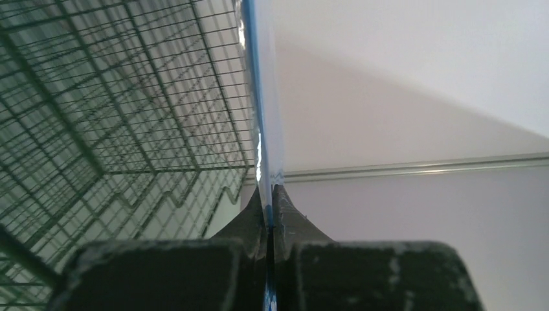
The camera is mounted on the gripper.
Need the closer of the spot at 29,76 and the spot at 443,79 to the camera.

the spot at 29,76

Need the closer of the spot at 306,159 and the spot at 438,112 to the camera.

the spot at 438,112

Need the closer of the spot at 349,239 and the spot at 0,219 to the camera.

the spot at 0,219

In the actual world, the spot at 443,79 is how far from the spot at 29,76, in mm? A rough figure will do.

561 mm

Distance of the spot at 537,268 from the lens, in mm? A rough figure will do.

666 mm

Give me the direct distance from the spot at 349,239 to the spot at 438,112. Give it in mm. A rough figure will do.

418 mm

